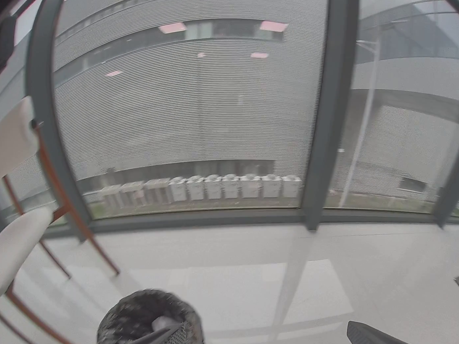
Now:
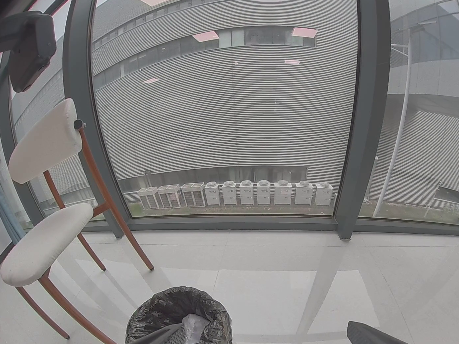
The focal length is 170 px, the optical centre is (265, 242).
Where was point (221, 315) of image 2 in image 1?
[190, 315]
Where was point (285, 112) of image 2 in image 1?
[251, 105]
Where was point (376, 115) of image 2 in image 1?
[342, 109]
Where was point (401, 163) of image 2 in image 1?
[365, 156]
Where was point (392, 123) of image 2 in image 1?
[357, 117]
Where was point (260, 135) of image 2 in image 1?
[226, 128]
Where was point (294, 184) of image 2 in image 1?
[261, 178]
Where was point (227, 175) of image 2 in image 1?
[193, 170]
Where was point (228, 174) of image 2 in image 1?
[194, 169]
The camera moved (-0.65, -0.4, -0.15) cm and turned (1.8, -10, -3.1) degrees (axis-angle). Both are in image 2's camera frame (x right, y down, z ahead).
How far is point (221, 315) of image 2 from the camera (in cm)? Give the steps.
Match in image 1: (190, 315)
Lens distortion: too large to triangulate
Depth by eye ≈ 34.8 cm
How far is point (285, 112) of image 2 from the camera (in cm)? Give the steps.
Match in image 1: (251, 105)
Lens distortion: too large to triangulate
Depth by eye ≈ 65.2 cm
